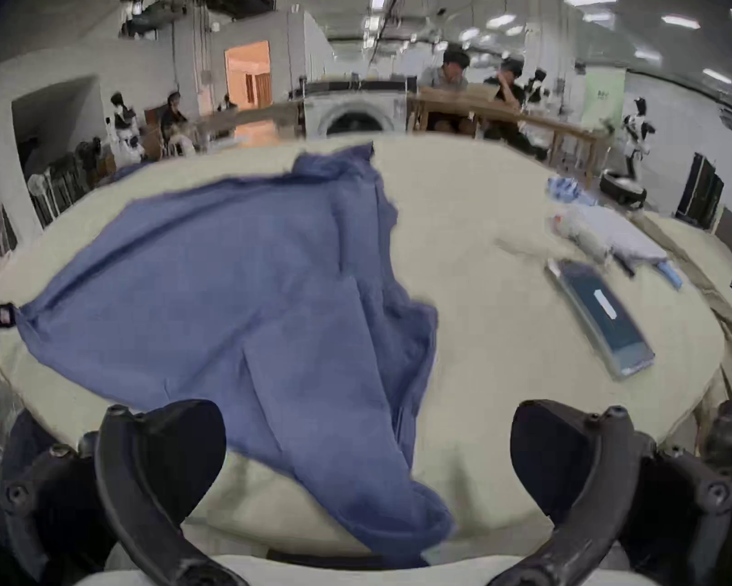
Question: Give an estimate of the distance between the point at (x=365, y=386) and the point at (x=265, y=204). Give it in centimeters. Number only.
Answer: 31.4

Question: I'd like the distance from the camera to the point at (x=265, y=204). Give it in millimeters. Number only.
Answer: 359

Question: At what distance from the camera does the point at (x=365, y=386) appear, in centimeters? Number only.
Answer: 16.6

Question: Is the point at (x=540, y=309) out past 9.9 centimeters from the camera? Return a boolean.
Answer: True

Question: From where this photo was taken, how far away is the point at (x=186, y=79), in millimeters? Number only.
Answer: 3419

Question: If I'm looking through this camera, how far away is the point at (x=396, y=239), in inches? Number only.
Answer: 11.9

